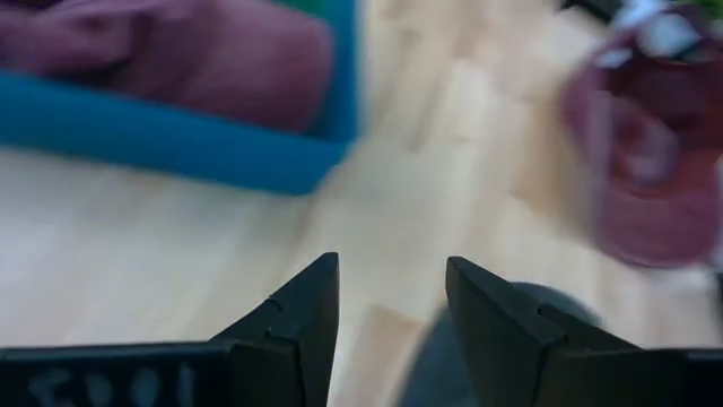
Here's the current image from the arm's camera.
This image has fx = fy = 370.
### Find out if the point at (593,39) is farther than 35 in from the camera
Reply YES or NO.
NO

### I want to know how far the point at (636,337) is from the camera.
11.3 in

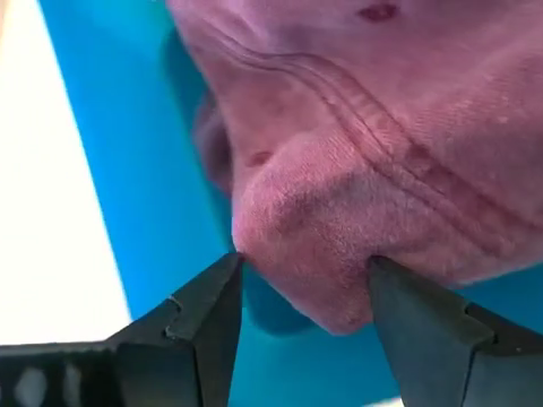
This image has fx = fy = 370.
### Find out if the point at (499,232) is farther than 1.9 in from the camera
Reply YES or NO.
YES

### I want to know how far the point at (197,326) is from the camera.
2.5 in

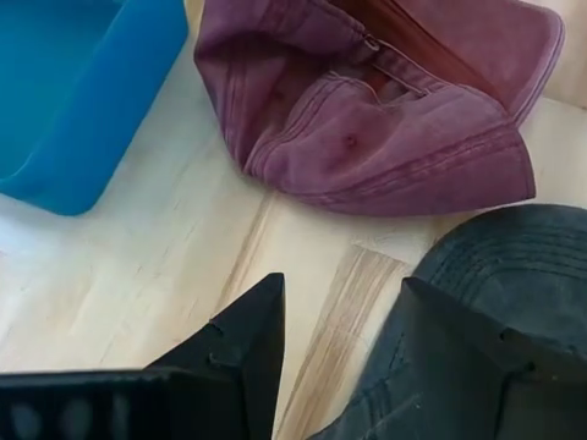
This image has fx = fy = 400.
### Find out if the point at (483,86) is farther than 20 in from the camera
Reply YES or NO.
NO

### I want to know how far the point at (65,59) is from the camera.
11.6 in

